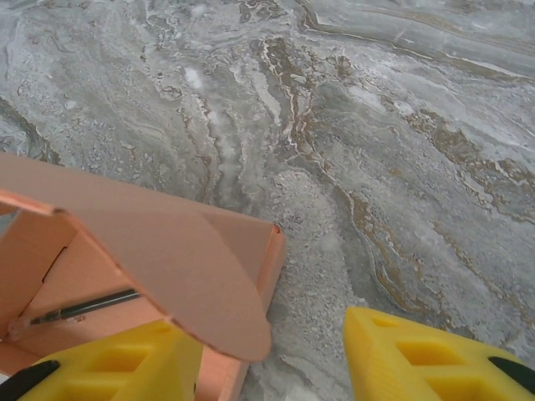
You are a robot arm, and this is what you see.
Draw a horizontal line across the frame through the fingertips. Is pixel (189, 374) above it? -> no
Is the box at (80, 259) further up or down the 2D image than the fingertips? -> up
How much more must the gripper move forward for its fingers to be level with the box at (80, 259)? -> 109 millimetres
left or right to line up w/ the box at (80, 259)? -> left
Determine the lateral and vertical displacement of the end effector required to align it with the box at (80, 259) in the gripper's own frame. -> left: 125 millimetres, down: 55 millimetres
